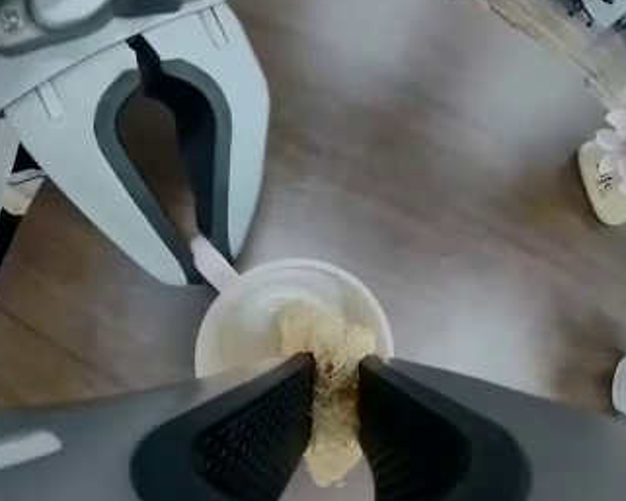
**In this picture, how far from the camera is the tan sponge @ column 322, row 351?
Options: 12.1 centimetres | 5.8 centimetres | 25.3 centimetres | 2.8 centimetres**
12.1 centimetres

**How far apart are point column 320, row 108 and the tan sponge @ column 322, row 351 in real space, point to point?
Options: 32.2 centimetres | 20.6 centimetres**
20.6 centimetres

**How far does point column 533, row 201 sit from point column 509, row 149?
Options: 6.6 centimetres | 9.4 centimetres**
6.6 centimetres

